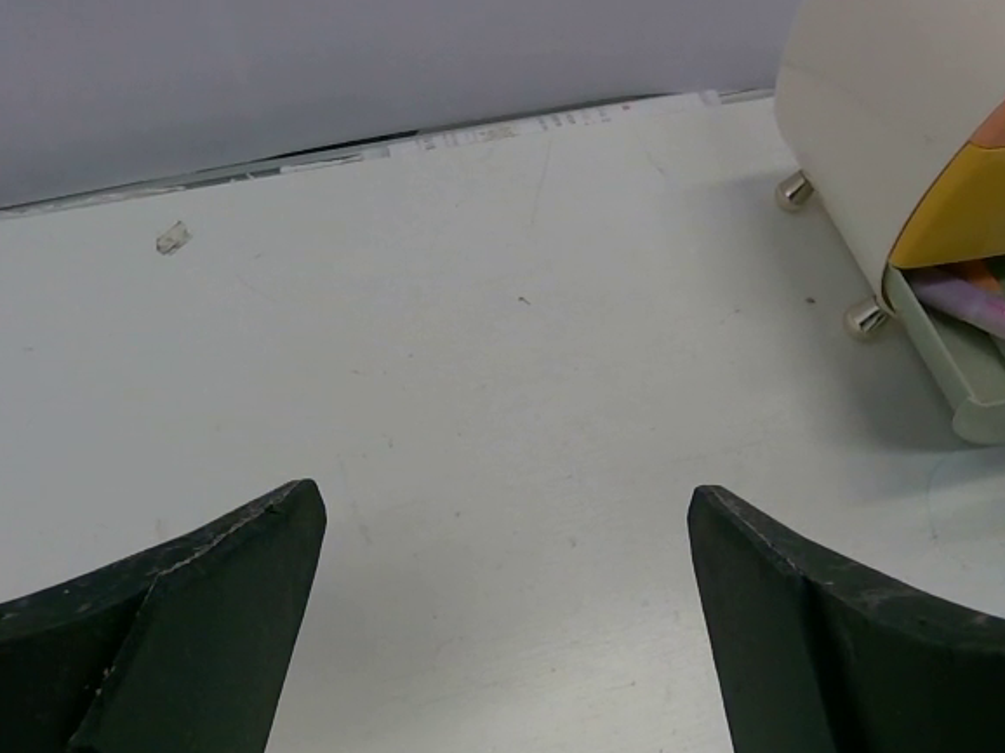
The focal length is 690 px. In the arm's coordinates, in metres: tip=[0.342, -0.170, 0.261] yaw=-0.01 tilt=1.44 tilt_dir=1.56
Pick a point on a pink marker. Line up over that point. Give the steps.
Pink marker: pixel (945, 293)
Going straight down, the gripper lands at: (496, 697)
Offset right in the picture ≈ 0.279 m
Offset up in the picture ≈ 0.236 m
Picture right, in the arm's axes = (cos(yaw), sin(yaw)) = (cos(-0.01), sin(-0.01)) = (1.000, -0.010)
Picture up, in the arm's axes = (-sin(yaw), cos(yaw)) = (0.010, 1.000)
Move = offset right · picture right + offset up · picture up = 0.279 · (1.000, -0.010) + 0.236 · (0.010, 1.000) = (0.281, 0.233) m
Goal = tip + move = (0.342, -0.170) + (0.281, 0.233) = (0.623, 0.063) m
Length of the move = √(0.281² + 0.233²) = 0.365 m
Lined up already (within 0.02 m)? 0.365 ≥ 0.02, so no
